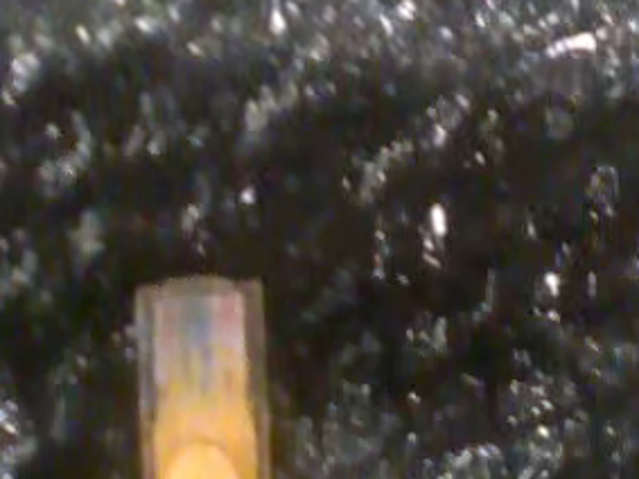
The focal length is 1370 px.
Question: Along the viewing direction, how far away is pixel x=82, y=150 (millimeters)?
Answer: 136 millimeters or so.

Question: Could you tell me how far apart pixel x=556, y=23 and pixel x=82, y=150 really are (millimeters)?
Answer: Around 48 millimeters.

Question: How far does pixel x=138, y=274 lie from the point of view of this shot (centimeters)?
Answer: I'd say 14 centimeters.

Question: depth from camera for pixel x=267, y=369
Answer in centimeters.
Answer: Roughly 14 centimeters from the viewpoint.

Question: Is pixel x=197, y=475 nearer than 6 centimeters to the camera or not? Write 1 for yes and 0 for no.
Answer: 0

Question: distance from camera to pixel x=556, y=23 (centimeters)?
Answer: It's roughly 13 centimeters from the lens.

